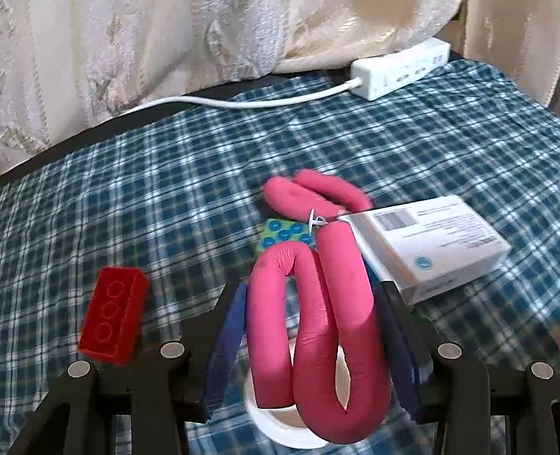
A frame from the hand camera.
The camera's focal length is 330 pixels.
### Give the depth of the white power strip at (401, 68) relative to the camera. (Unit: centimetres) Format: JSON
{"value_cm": 34.6}

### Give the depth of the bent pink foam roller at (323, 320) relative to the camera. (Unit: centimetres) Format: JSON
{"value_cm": 10.4}

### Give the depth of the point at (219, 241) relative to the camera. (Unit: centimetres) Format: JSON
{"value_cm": 24.1}

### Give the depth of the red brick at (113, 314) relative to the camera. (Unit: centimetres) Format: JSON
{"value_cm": 18.3}

